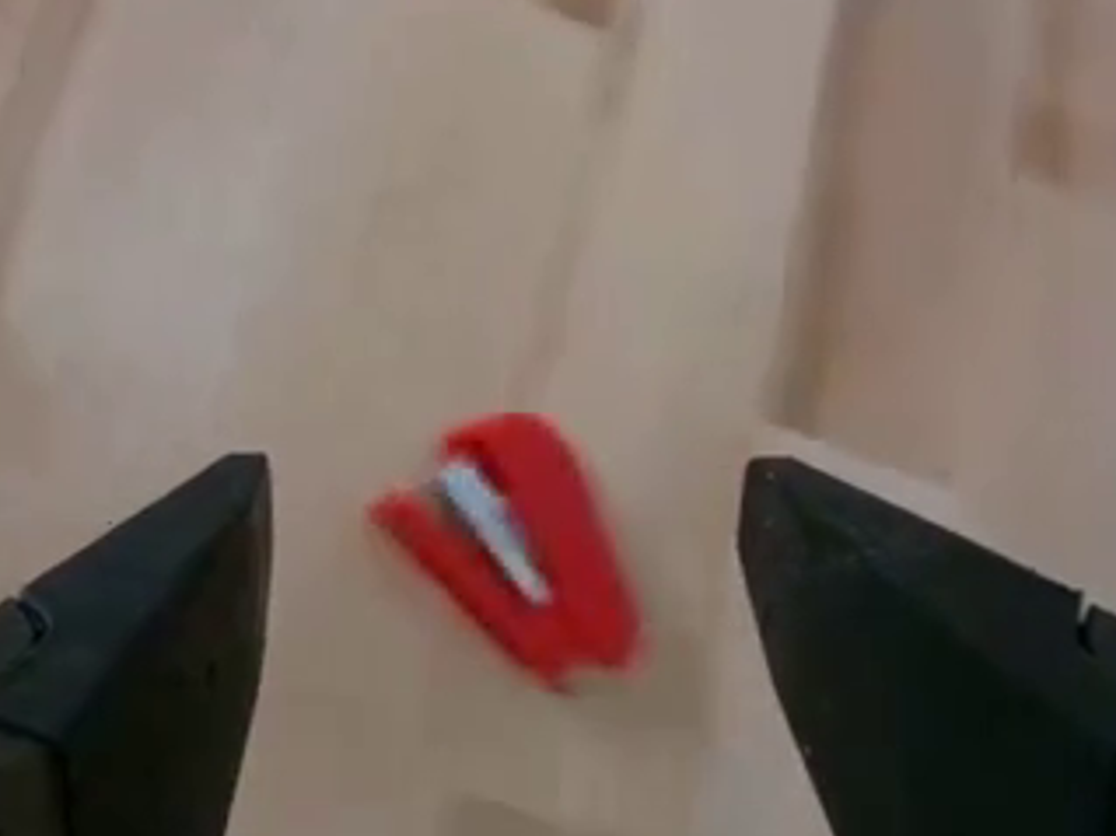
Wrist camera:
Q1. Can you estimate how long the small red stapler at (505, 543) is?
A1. 3.9 centimetres

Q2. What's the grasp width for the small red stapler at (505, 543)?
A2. 2.4 centimetres

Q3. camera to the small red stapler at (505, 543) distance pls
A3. 16.3 centimetres

